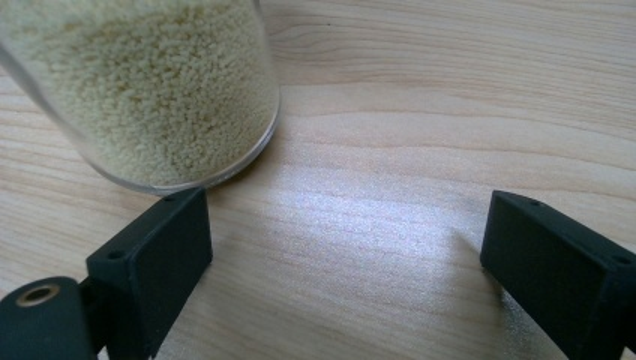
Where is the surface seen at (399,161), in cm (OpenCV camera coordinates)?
(2.2, -0.5, 8.7)

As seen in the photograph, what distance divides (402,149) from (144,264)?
6.7 centimetres

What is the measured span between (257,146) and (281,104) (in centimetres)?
2.7

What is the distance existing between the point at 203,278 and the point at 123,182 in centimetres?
2.7

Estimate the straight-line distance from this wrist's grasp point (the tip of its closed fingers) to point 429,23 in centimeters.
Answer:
7.0

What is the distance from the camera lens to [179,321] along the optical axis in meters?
0.067

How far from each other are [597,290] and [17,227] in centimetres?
11.4

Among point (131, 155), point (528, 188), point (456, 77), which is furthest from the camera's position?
point (456, 77)

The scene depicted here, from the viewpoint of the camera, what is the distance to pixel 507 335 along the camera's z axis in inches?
2.59

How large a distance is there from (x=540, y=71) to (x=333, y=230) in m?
0.087

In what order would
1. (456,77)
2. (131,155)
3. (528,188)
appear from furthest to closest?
(456,77) > (528,188) > (131,155)

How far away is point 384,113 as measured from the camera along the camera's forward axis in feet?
0.312

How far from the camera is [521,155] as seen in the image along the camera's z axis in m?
0.088

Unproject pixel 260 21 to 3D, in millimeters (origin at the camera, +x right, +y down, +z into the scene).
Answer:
(-11, -31, 64)

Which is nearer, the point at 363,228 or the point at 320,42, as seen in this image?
the point at 363,228

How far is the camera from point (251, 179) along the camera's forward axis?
0.275 feet

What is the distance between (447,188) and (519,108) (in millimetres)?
38

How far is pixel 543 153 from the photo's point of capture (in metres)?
0.088

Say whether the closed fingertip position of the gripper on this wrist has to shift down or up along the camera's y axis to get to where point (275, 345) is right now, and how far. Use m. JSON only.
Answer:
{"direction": "down", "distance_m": 0.027}

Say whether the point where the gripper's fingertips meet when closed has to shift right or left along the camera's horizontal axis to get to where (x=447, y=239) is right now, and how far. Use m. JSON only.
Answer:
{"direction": "right", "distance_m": 0.022}

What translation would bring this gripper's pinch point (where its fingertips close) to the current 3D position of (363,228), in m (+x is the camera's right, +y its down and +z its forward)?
(0.002, 0.005, -0.035)

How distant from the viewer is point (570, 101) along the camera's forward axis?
0.098m

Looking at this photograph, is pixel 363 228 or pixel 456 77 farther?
pixel 456 77

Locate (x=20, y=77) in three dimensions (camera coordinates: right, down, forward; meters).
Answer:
(-0.046, -0.016, 0.050)

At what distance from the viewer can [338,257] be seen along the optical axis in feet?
0.242

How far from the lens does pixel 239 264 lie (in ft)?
0.239

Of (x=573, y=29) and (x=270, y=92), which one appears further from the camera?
(x=573, y=29)
